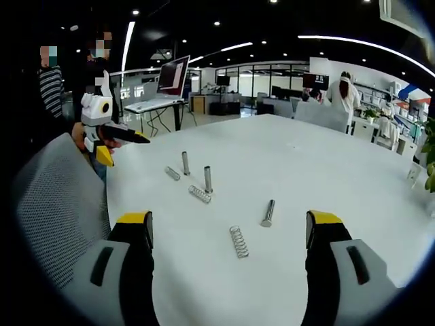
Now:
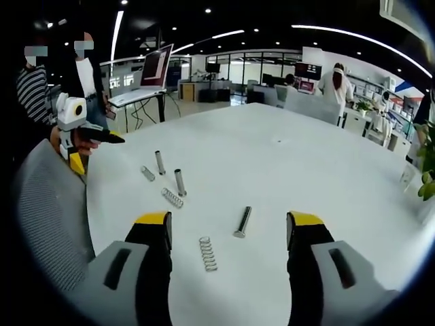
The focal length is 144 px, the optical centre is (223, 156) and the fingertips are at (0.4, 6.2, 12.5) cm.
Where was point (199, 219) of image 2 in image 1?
[227, 212]
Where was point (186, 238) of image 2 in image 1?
[216, 228]
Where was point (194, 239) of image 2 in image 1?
[224, 229]
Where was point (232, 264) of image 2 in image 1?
[261, 251]
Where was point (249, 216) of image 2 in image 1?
[273, 209]
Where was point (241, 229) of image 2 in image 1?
[267, 219]
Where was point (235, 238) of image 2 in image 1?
[262, 227]
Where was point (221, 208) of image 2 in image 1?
[247, 202]
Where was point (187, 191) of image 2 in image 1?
[213, 189]
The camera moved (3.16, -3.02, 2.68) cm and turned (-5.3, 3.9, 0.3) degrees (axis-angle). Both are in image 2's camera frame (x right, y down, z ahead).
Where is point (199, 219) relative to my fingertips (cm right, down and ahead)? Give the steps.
Match in image 1: (227, 212)
Lens distortion: too large to triangulate
Depth ≈ 22.3 cm
Right of the camera ≈ -4.0 cm
Down from the camera ≈ 10.6 cm
Offset = (right, down, depth) - fingertips = (-4.0, 10.6, 22.3) - (0.4, 6.2, 12.5) = (-4.4, 4.4, 9.8) cm
Between the fingers? no
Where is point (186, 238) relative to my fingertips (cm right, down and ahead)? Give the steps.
Match in image 1: (216, 228)
Lens distortion: too large to triangulate
Depth ≈ 18.8 cm
Right of the camera ≈ -5.6 cm
Down from the camera ≈ 12.3 cm
Offset = (right, down, depth) - fingertips = (-5.6, 12.3, 18.8) - (0.4, 6.2, 12.5) = (-6.0, 6.1, 6.3) cm
Between the fingers? no
